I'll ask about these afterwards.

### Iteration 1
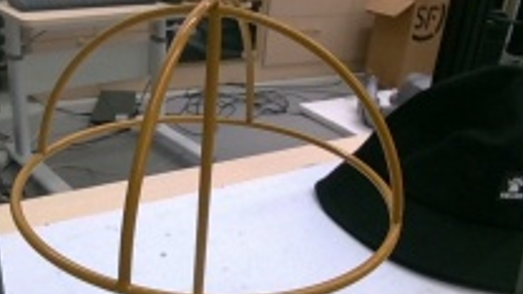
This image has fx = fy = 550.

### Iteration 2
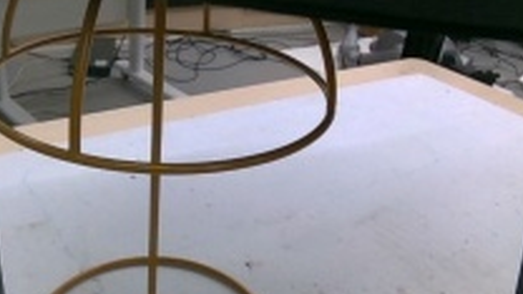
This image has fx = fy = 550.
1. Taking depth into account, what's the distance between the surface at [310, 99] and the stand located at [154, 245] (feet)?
Around 1.5 ft.
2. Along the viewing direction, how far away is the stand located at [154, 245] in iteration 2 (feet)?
Around 1.0 ft.
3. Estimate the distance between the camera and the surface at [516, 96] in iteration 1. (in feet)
Around 1.7 ft.
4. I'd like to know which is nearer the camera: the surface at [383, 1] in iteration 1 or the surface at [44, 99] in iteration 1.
The surface at [44, 99] in iteration 1.
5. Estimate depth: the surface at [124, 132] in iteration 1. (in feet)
Around 7.9 ft.
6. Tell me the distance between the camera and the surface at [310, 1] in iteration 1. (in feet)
Around 10.1 ft.
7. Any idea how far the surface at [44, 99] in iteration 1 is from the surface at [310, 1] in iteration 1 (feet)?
Around 5.0 ft.
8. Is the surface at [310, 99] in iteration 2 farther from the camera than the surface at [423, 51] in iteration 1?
No.
